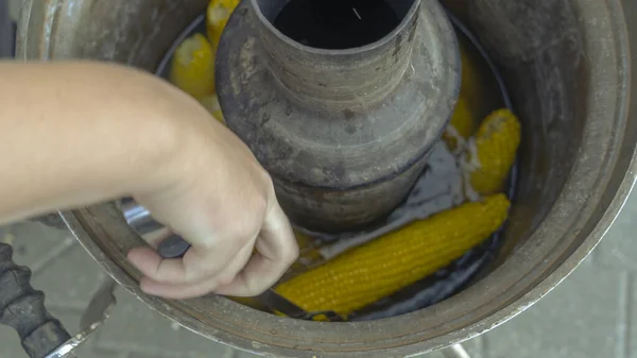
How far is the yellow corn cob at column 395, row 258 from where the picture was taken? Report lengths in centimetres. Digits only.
68.6
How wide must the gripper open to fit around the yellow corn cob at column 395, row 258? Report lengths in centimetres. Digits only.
4.2
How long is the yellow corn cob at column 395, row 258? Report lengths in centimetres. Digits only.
18.0
